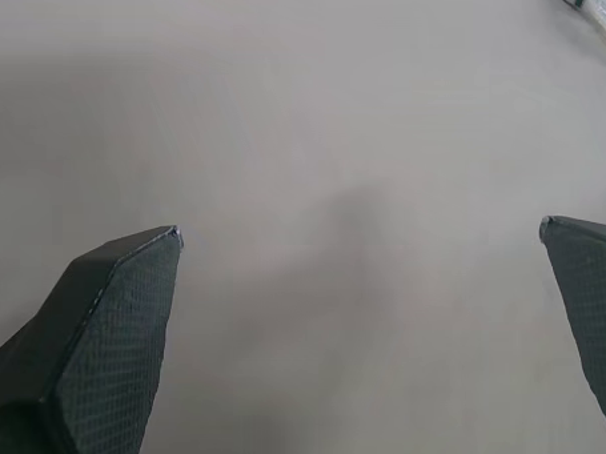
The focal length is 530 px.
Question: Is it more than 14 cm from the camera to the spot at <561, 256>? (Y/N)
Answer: N

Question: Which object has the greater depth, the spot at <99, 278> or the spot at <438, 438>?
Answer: the spot at <438, 438>

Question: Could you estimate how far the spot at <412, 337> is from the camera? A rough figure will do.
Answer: 15 cm

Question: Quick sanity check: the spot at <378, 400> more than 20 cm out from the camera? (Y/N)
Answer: N

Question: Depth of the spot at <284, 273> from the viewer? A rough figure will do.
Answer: 14 cm

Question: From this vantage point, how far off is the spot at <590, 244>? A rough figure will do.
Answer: 8 cm

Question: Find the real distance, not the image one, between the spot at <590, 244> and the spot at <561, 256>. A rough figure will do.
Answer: 1 cm

